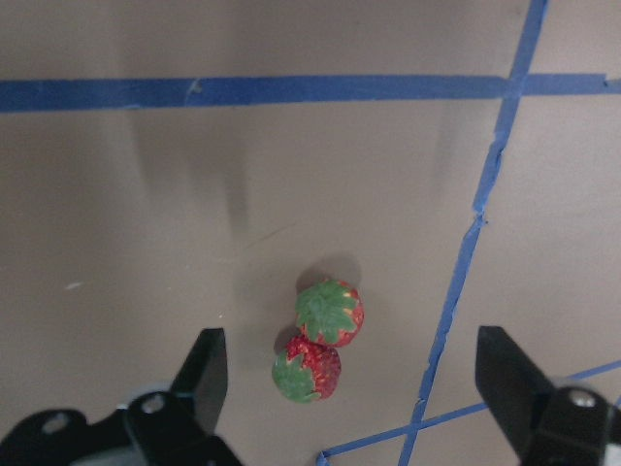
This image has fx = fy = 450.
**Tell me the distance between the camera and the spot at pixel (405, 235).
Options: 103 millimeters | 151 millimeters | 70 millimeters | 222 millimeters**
222 millimeters

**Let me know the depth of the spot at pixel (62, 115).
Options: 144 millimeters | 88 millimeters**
144 millimeters

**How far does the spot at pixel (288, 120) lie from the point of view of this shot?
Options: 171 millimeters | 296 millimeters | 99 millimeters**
171 millimeters

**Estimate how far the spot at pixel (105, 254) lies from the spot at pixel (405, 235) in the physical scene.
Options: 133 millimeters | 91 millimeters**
133 millimeters

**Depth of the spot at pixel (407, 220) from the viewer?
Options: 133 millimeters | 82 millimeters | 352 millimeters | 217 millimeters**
217 millimeters

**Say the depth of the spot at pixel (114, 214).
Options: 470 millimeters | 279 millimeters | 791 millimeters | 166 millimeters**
166 millimeters

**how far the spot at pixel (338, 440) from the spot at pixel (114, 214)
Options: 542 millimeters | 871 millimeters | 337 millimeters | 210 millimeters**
210 millimeters

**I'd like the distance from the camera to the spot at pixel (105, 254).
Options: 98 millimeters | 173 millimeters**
173 millimeters

